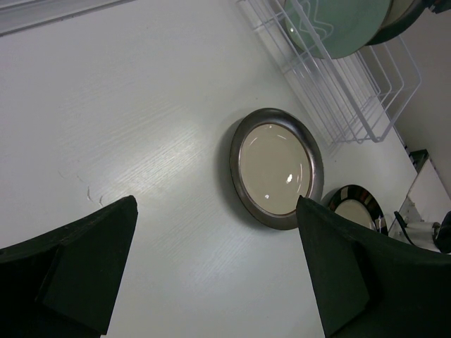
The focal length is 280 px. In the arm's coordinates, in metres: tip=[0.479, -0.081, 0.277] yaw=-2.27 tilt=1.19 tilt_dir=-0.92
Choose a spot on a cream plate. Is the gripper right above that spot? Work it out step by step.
Cream plate: pixel (275, 165)
Going straight down, the gripper lands at: (130, 228)
Offset right in the image ~ 0.249 m
Offset up in the image ~ 0.118 m
Image right, in the arm's axes = (cos(yaw), sin(yaw)) = (cos(-2.27), sin(-2.27)) = (-0.644, -0.765)
Image up, in the arm's axes = (-sin(yaw), cos(yaw)) = (0.765, -0.644)
Move = offset right * image right + offset up * image up = 0.249 * (-0.644, -0.765) + 0.118 * (0.765, -0.644) = (-0.070, -0.266) m
New position = tip + move = (0.479, -0.081) + (-0.070, -0.266) = (0.409, -0.347) m
Length of the move = sqrt((-0.070)**2 + (-0.266)**2) = 0.275 m
Lined up (within 0.02 m)? 0.275 >= 0.02, so no
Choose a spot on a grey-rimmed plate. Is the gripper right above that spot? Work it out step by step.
Grey-rimmed plate: pixel (266, 116)
Going straight down, the gripper lands at: (130, 228)
Offset right in the image ~ 0.218 m
Offset up in the image ~ 0.202 m
Image right, in the arm's axes = (cos(yaw), sin(yaw)) = (cos(-2.27), sin(-2.27)) = (-0.644, -0.765)
Image up, in the arm's axes = (-sin(yaw), cos(yaw)) = (0.765, -0.644)
Move = offset right * image right + offset up * image up = 0.218 * (-0.644, -0.765) + 0.202 * (0.765, -0.644) = (0.014, -0.297) m
New position = tip + move = (0.479, -0.081) + (0.014, -0.297) = (0.493, -0.378) m
Length of the move = sqrt(0.014**2 + (-0.297)**2) = 0.297 m
Lined up (within 0.02 m)? 0.297 >= 0.02, so no
